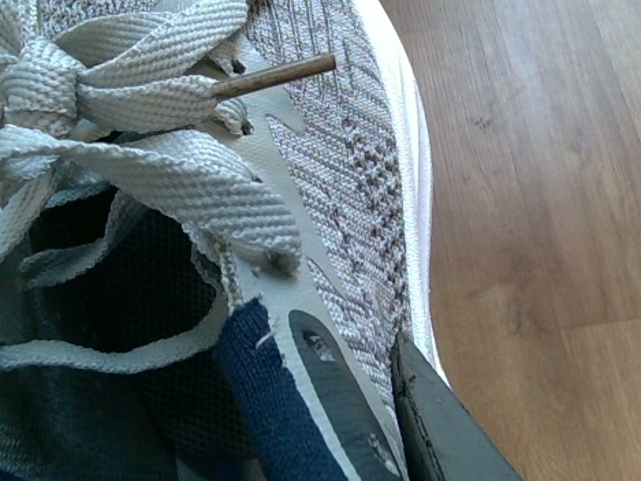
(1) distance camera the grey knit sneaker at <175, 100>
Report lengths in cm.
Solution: 8.6 centimetres
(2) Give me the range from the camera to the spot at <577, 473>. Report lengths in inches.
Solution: 16.1 inches
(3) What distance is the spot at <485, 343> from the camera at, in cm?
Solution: 45.1 centimetres
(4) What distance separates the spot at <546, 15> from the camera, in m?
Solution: 0.548 metres
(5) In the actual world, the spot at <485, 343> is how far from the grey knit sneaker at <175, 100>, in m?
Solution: 0.413 metres
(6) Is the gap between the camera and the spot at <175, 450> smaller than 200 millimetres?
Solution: yes
